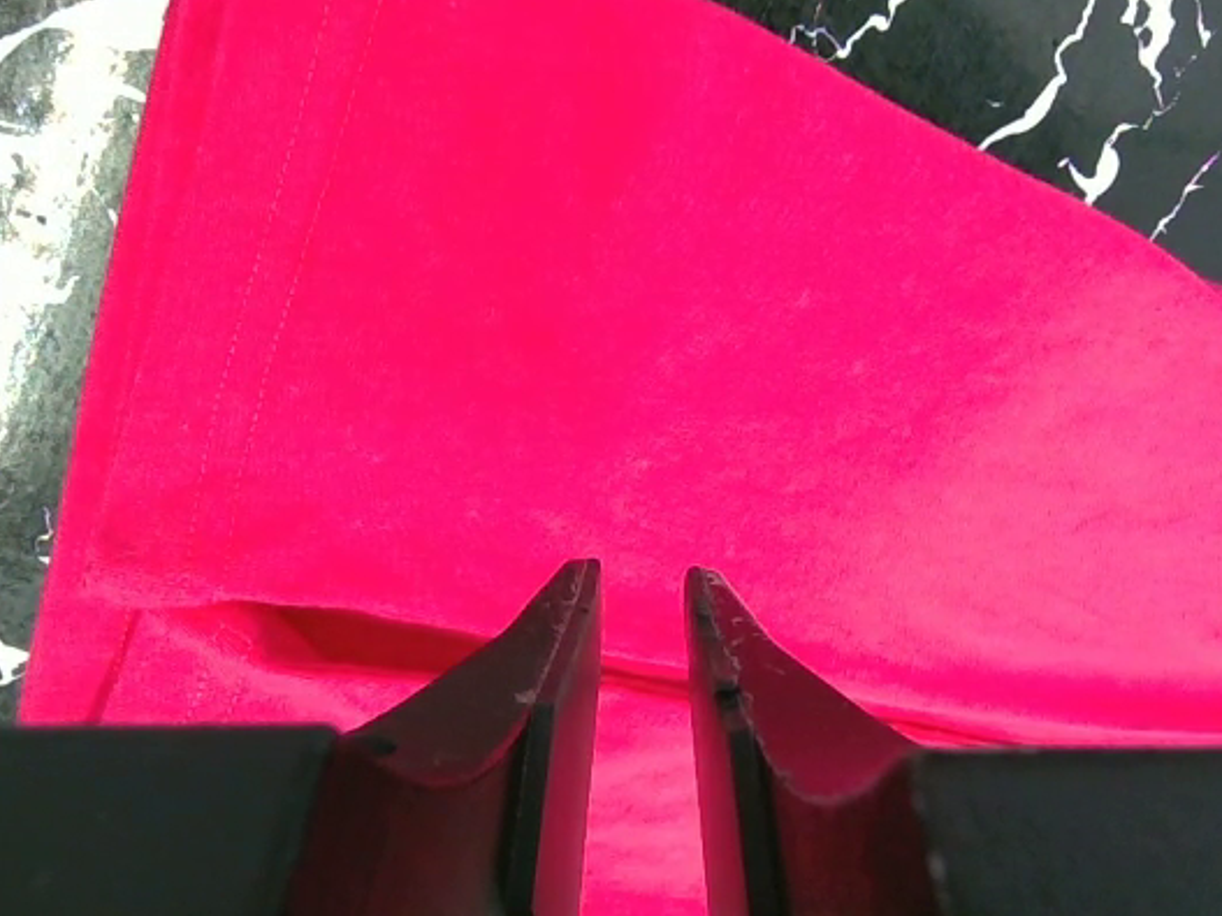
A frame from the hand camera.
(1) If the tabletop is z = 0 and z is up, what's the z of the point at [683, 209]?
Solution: approx. 0.0 cm
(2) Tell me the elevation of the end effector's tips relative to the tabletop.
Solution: approx. 5.4 cm
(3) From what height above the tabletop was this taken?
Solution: approx. 17.5 cm
